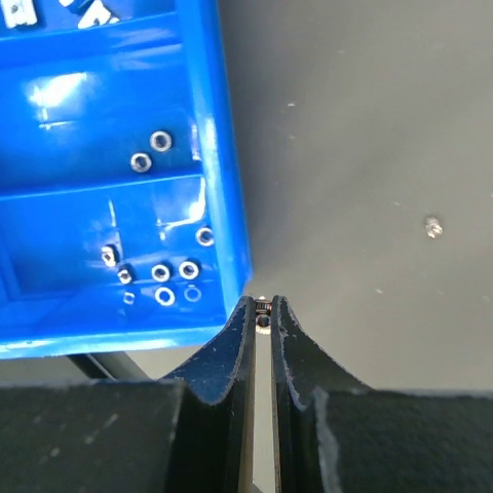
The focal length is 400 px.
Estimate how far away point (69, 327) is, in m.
0.246
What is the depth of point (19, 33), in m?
0.260
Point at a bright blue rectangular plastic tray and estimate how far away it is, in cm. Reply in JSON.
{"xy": [54, 102], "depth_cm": 27.2}
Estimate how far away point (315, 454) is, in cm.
3.5
